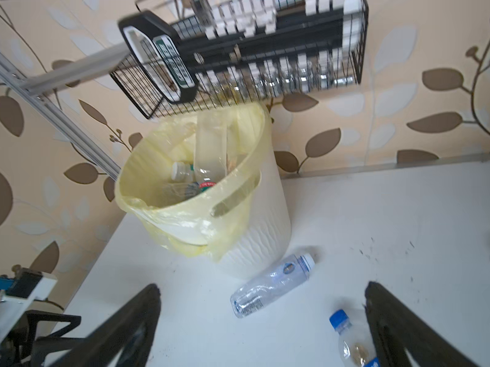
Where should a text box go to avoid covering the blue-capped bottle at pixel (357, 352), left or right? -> left
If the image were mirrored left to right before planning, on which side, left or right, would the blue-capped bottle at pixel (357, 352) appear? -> left
